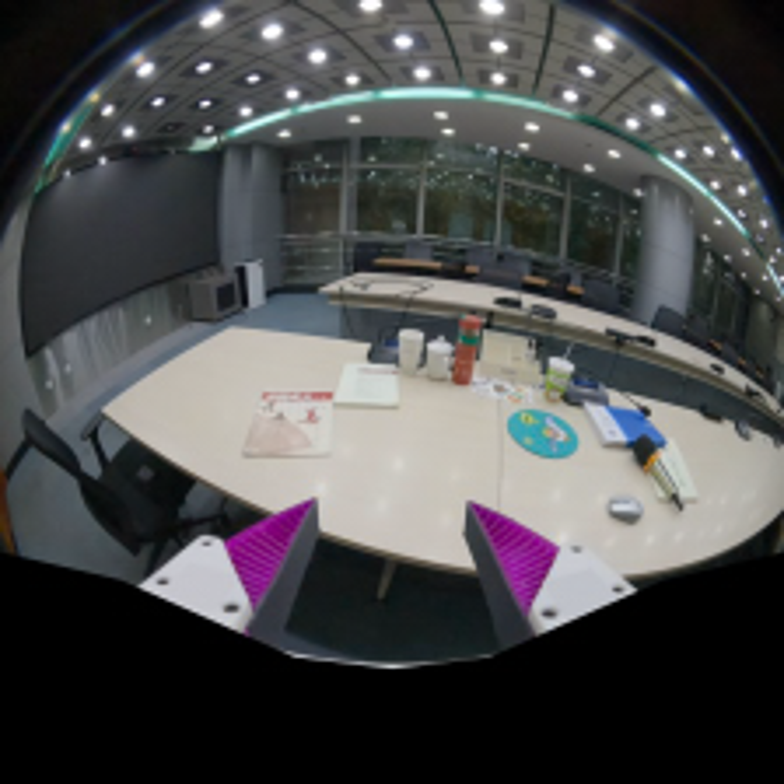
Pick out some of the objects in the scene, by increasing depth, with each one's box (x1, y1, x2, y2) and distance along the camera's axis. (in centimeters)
silver computer mouse: [609, 497, 644, 522], 48.6 cm
teal round mat: [508, 410, 578, 458], 76.6 cm
red and white magazine: [242, 392, 332, 458], 76.6 cm
blue folder: [609, 406, 665, 448], 76.8 cm
green and white cup: [546, 357, 574, 402], 85.4 cm
red bottle: [452, 315, 483, 385], 89.9 cm
white cup: [427, 336, 452, 382], 95.7 cm
white notebook: [332, 364, 399, 406], 96.3 cm
white cup: [399, 329, 424, 374], 96.5 cm
black office chair: [472, 266, 522, 290], 274.5 cm
black office chair: [438, 262, 469, 280], 289.6 cm
black office chair: [581, 280, 623, 315], 293.2 cm
black office chair: [354, 242, 382, 273], 395.7 cm
black office chair: [402, 242, 434, 259], 436.6 cm

